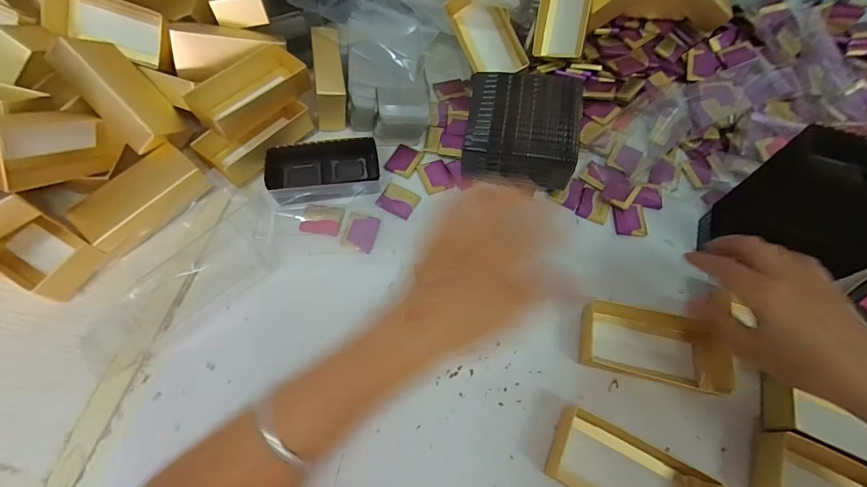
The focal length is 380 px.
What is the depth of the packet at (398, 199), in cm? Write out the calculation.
Edges: (382, 192), (414, 209)
Physical size ≈ 3.9 cm
Size in pixels = √((414 - 382)² + (209 - 192)²) = 36 px
Depth = focal length · physical size / size in pixels = 380 · 3.9 / 36 = 41.2 cm
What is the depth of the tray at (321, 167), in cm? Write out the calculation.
Edges: (263, 178), (379, 163)
Physical size ≈ 12.5 cm
Size in pixels = √((379 - 263)² + (178 - 163)²) = 117 px
Depth = focal length · physical size / size in pixels = 380 · 12.5 / 117 = 40.6 cm
